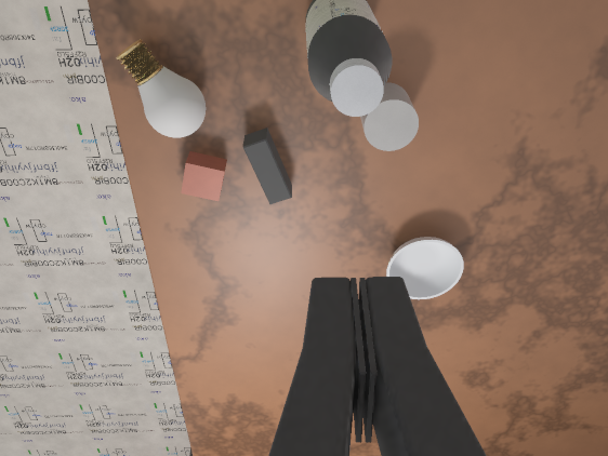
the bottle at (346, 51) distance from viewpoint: 0.32 m
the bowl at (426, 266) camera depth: 0.57 m
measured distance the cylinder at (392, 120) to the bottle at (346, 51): 0.13 m
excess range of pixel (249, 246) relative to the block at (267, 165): 0.08 m
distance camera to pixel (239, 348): 0.65 m
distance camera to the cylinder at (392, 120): 0.44 m
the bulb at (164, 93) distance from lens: 0.42 m
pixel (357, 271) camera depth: 0.58 m
